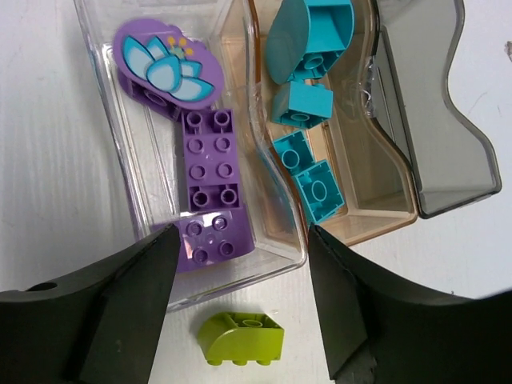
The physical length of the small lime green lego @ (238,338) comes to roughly 53 millimeters.
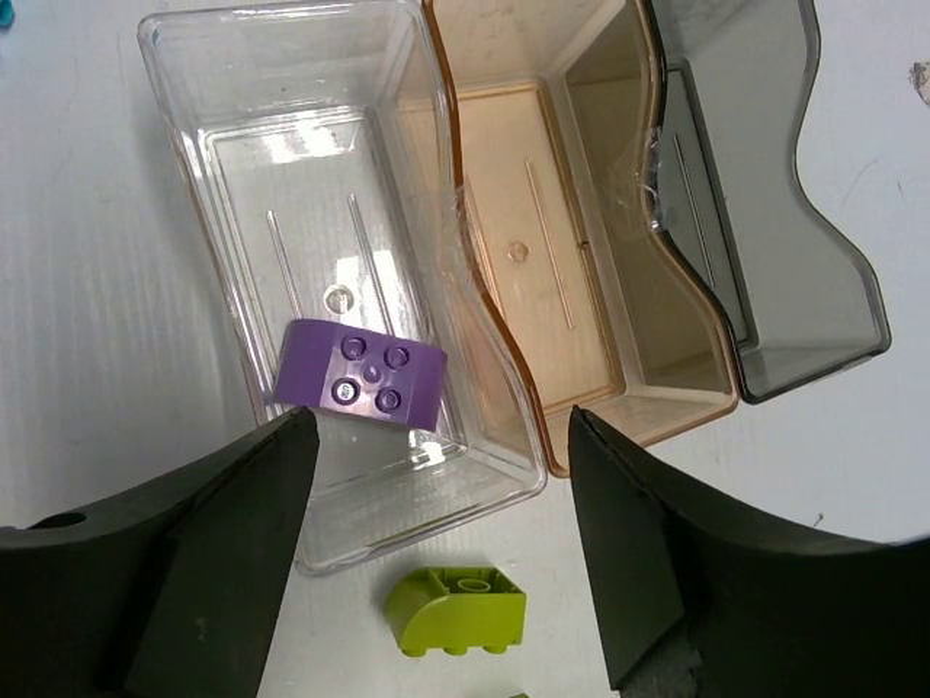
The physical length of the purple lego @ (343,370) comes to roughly 61 millimeters.
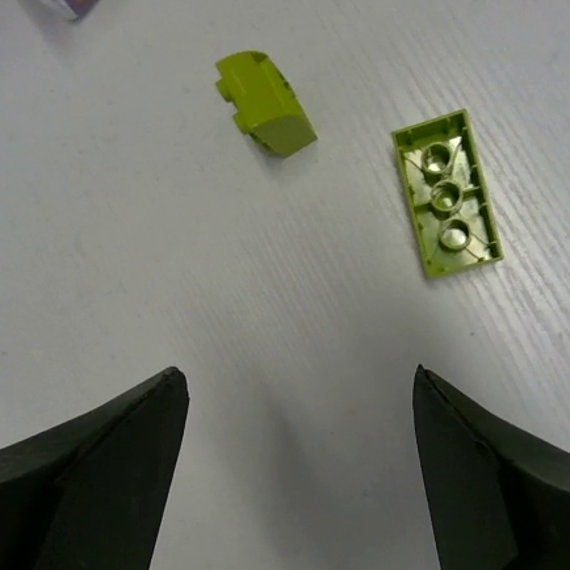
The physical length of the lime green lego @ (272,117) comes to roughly 50 millimeters.
